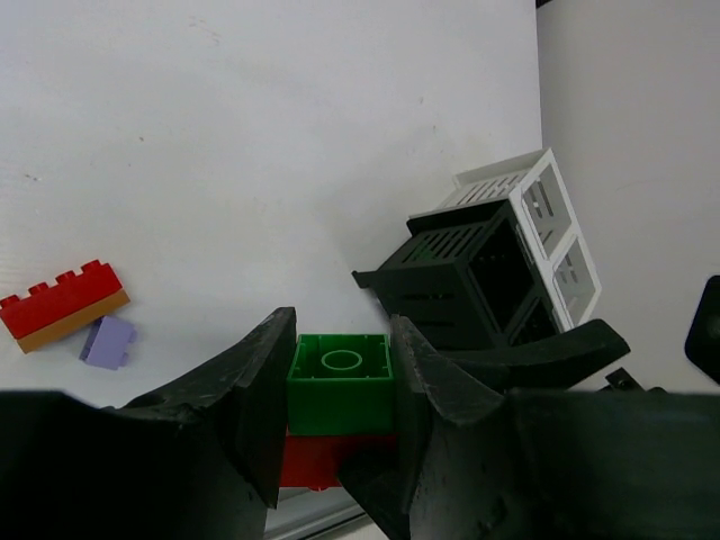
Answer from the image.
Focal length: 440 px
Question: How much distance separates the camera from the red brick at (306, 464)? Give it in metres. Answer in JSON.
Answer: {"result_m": 0.131}

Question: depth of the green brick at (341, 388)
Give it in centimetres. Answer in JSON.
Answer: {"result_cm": 12.0}

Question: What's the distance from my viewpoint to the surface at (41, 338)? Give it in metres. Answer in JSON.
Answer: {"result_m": 0.257}

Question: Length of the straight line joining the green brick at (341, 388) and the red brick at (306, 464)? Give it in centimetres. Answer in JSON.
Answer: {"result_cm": 2.9}

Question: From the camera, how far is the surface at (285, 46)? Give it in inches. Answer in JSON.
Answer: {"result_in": 16.3}

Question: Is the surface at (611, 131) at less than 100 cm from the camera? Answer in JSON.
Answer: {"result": true}

